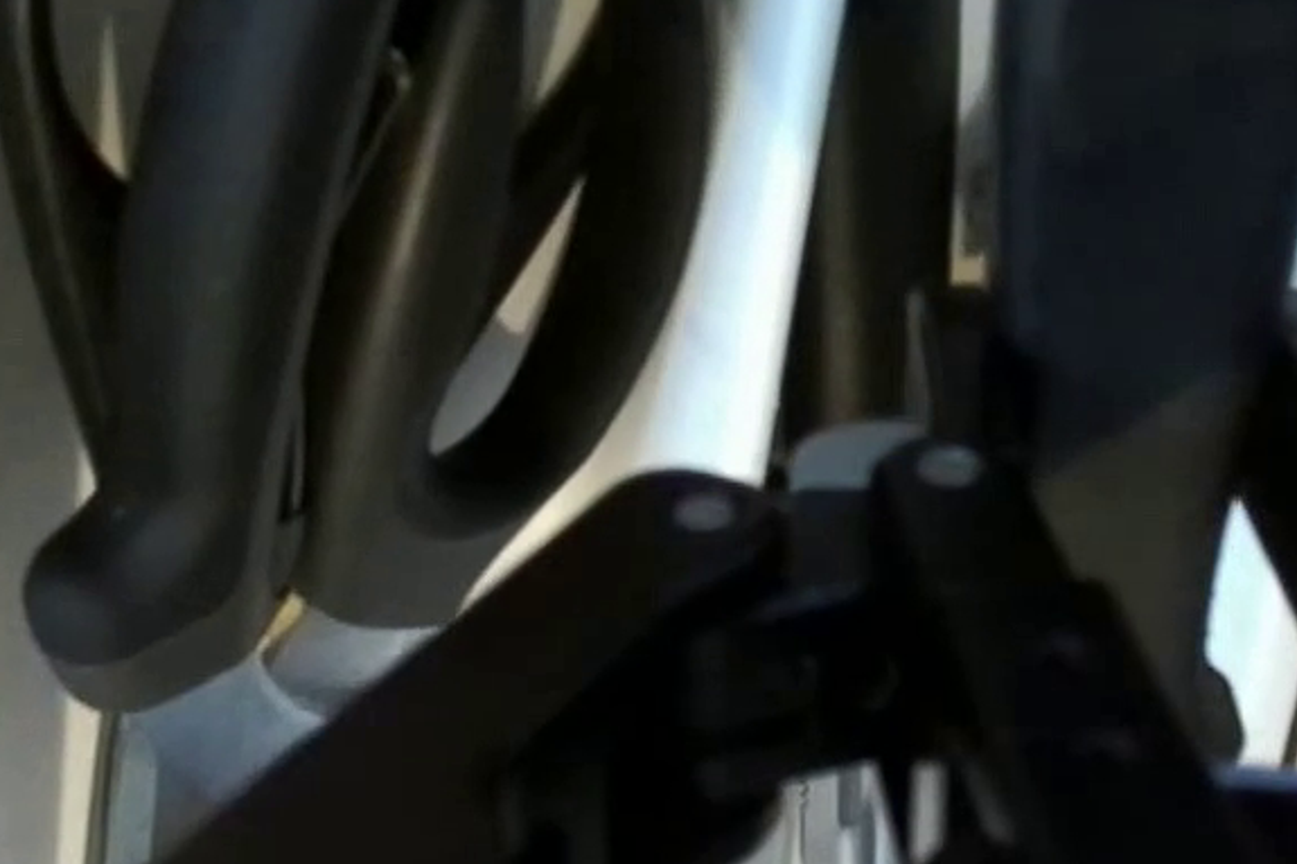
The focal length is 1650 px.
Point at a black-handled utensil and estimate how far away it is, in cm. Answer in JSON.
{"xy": [271, 278], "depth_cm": 16.5}
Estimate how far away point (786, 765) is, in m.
0.122
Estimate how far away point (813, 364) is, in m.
0.237
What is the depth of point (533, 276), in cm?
23.3
